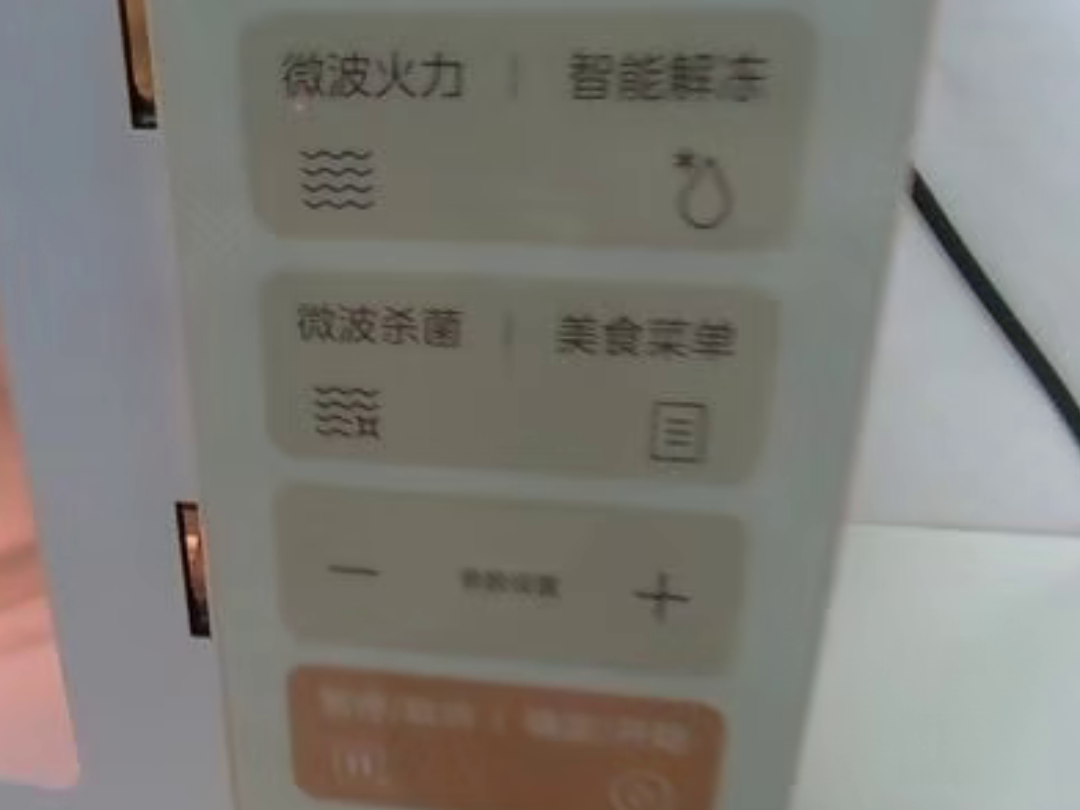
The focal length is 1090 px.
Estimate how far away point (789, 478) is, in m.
0.126
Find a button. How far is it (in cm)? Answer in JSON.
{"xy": [574, 585], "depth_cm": 13.7}
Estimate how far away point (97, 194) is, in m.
0.126
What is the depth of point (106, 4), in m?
0.116
